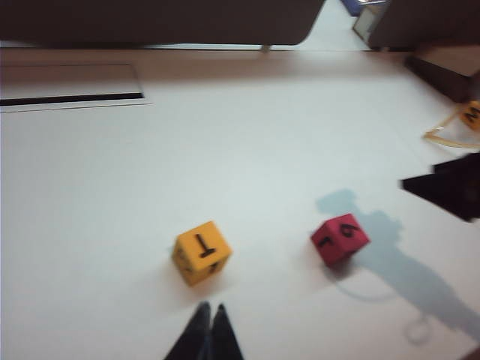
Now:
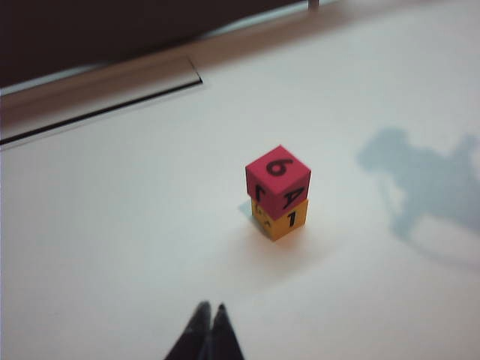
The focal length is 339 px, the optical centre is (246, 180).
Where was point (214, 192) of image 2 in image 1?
[138, 223]
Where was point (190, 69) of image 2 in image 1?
[133, 79]
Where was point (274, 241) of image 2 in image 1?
[191, 286]
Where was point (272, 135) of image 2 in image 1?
[206, 172]
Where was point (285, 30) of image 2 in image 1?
[235, 65]
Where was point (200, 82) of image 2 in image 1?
[142, 96]
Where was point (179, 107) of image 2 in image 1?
[114, 119]
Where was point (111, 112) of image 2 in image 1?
[33, 106]
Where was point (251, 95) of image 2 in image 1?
[192, 125]
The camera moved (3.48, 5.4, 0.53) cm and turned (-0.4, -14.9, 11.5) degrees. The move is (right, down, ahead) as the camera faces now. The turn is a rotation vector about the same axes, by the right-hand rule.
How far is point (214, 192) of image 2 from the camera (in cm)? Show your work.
Same point in image 1: (138, 223)
Lens distortion: small
Corrected for the turn = (138, 223) rotated by (0.4, 14.9, -11.5) degrees = (239, 230)
Shift in y = 230 − 192 = 38 px
Pixels from centre = 230 − 180 = 50 px
Depth = (focal length × move down − pixels from centre × move ahead) / shift = (339 × 5.4 − 50 × 0.53) / 38 = (1830.6 − 26.5) / 38 = 1804.1 / 38 = 47.5 cm
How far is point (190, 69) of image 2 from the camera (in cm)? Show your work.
Same point in image 1: (133, 79)
Lens distortion: small
Corrected for the turn = (133, 79) rotated by (0.4, 14.9, -11.5) degrees = (208, 97)
Shift in y = 97 − 69 = 28 px
Pixels from centre = 97 − 180 = -83 px
Depth = (focal length × move down − pixels from centre × move ahead) / shift = (339 × 5.4 − (-83) × 0.53) / 28 = (1830.6 − (-43.99)) / 28 = 1874.59 / 28 = 66.9 cm
